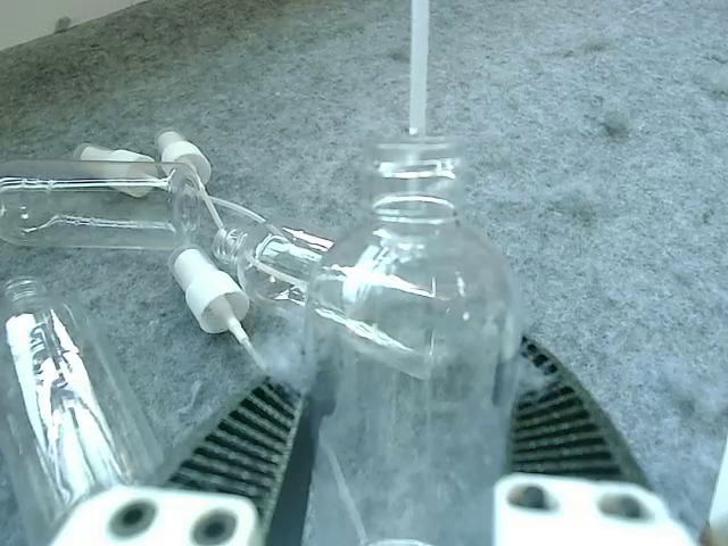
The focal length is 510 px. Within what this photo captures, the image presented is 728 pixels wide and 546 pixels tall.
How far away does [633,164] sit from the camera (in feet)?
0.980

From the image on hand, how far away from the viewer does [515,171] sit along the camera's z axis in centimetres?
29.4

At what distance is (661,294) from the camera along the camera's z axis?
23.7cm

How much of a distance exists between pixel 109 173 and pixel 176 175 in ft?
0.107

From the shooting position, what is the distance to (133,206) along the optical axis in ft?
0.889

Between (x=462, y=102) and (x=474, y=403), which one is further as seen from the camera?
(x=462, y=102)

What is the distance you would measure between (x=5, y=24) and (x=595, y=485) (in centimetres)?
46.4

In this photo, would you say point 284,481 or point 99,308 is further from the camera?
point 99,308

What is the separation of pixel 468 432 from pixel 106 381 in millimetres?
159

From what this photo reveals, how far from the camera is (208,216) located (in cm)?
26.7

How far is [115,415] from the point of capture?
19.7 centimetres

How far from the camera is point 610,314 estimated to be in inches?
9.04

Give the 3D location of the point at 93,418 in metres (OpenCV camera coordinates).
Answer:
(-0.102, 0.055, 0.194)

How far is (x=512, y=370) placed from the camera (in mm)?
111

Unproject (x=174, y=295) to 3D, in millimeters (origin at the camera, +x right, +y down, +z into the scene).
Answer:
(-86, 10, 235)

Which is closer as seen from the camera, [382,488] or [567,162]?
[382,488]

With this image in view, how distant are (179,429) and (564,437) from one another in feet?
0.489
